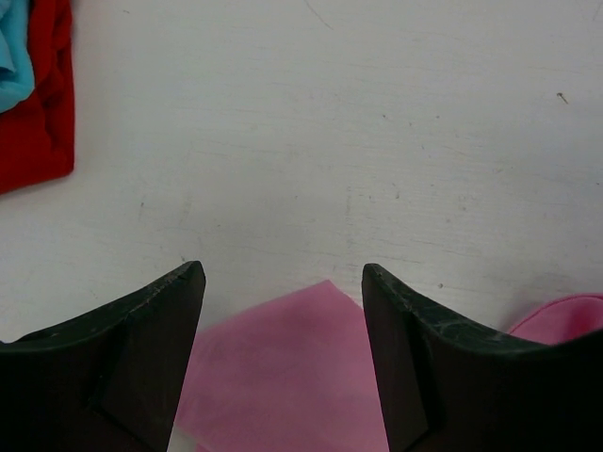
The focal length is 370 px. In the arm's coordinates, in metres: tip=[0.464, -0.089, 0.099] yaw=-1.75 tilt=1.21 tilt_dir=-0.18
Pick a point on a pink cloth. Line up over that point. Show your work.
Pink cloth: pixel (563, 319)
Where the gripper would land: (287, 298)
Error right in the image ≈ 0.155 m
Error up in the image ≈ -0.014 m
Image right, in the arm's axes = (cos(yaw), sin(yaw)) = (cos(-1.75), sin(-1.75)) = (-0.178, -0.984)
Image up, in the arm's axes = (-sin(yaw), cos(yaw)) = (0.984, -0.178)
Move = error right × image right + error up × image up = 0.155 × (-0.178, -0.984) + (-0.014) × (0.984, -0.178) = (-0.041, -0.150) m
Goal = tip + move = (0.464, -0.089) + (-0.041, -0.150) = (0.423, -0.239) m
Distance to move = √((-0.041)² + (-0.150)²) = 0.156 m
Lined up to begin with (within 0.02 m)? 0.156 ≥ 0.02, so no
